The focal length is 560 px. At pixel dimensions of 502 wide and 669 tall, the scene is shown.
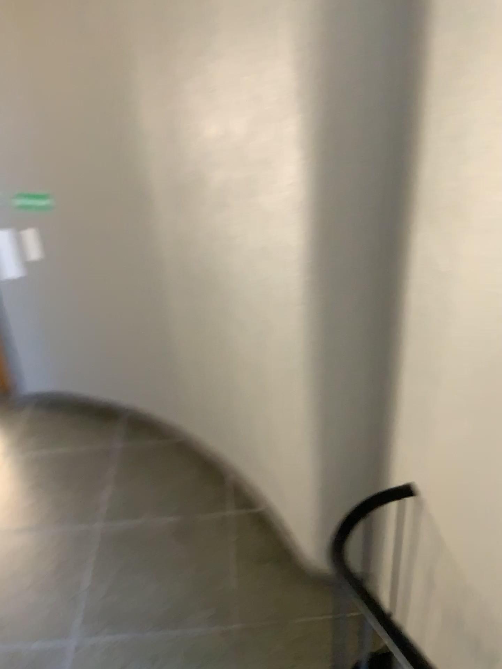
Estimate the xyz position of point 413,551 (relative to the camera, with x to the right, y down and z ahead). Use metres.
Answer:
(0.56, 0.78, 1.94)

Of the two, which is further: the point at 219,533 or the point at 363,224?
the point at 219,533

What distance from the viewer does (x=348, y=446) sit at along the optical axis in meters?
2.32

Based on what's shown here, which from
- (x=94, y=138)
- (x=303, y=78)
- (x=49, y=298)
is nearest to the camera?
(x=303, y=78)

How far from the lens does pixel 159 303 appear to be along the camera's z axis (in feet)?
10.8

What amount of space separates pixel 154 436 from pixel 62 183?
171 cm

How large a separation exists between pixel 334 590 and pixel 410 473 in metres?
0.85

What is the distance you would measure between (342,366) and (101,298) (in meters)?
1.95

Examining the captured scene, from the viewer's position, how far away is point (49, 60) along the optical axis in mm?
2996

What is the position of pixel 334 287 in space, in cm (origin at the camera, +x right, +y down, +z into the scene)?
(31, -14, 203)

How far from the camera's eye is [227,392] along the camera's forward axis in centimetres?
305

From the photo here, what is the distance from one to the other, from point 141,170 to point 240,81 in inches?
38.7

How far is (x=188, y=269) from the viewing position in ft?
9.68

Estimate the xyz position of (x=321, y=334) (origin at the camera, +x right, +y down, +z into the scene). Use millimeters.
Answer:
(274, 28, 2139)

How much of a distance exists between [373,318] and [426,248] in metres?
0.48

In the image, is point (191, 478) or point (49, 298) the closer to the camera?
point (191, 478)

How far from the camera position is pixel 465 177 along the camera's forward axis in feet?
4.35

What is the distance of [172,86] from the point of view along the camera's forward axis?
99.1 inches

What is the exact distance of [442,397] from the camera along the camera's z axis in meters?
1.58

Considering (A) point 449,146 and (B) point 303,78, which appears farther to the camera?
(B) point 303,78

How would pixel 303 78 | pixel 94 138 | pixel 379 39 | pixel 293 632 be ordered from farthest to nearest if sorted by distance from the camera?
pixel 94 138, pixel 293 632, pixel 303 78, pixel 379 39

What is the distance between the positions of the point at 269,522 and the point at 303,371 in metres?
1.12

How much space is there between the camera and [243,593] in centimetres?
262
